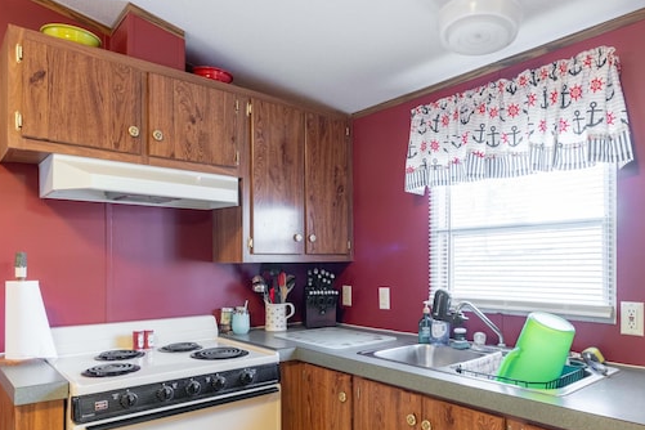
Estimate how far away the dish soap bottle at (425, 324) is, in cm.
225.6
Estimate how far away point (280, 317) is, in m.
2.609
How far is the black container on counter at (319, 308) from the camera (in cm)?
276.4
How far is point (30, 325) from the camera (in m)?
1.745
